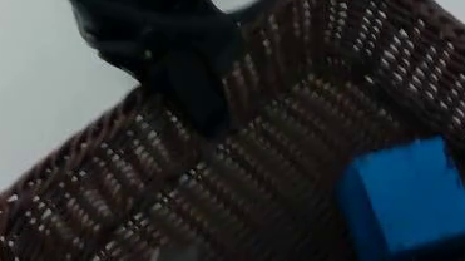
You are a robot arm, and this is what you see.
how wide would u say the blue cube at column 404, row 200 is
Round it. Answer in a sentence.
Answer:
Edge to edge, the blue cube at column 404, row 200 spans 7 cm.
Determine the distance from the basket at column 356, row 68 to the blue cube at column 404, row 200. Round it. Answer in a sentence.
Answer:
The basket at column 356, row 68 and the blue cube at column 404, row 200 sit about 12 cm from each other.
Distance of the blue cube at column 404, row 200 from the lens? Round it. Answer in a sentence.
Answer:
Measured from the camera, the blue cube at column 404, row 200 is 40 cm away.
